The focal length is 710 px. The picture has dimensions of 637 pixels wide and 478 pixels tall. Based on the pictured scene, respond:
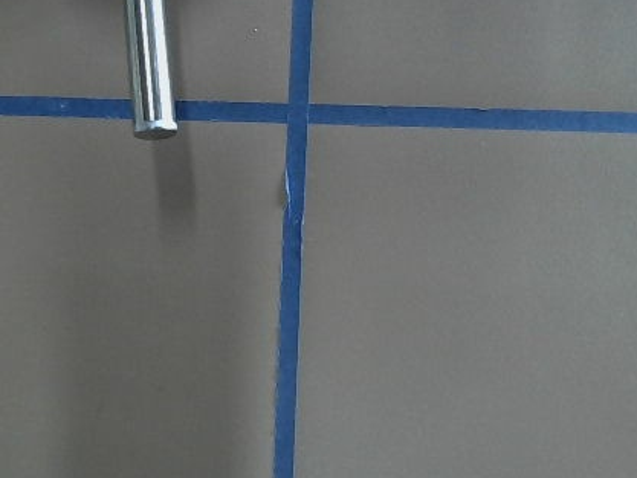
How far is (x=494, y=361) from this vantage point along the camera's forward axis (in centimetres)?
35.0

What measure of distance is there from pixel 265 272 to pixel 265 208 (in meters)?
0.032

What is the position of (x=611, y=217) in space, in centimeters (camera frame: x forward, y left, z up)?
(34.7, -14.1, 1.1)

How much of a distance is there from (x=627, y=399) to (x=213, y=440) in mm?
200

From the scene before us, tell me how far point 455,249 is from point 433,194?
1.14 inches

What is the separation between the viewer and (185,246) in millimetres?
349

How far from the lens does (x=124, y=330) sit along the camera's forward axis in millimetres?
351

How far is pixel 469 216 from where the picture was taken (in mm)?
348

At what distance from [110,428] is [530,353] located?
8.23 inches

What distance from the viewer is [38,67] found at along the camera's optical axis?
13.66 inches

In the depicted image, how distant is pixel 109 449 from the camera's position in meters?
0.353

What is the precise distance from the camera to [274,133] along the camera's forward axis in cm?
34.7

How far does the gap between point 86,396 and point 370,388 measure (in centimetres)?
14.1

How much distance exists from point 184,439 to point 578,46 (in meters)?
0.272

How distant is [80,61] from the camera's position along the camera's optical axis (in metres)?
0.347

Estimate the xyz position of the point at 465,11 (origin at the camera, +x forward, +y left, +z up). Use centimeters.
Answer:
(34.5, -7.2, 11.2)

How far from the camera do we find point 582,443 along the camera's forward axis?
351 millimetres

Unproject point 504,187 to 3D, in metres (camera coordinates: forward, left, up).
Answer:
(0.347, -0.090, 0.025)
